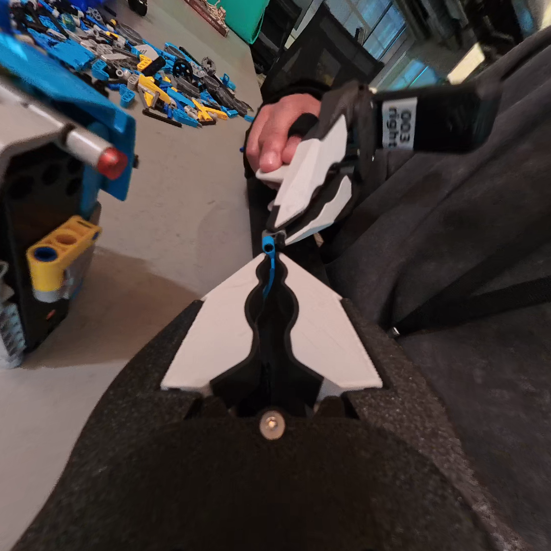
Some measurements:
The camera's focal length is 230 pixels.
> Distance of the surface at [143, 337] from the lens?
143 mm
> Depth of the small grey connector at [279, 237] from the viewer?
139 mm
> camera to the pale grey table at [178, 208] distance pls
222 mm
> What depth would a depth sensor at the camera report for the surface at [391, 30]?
4941 mm
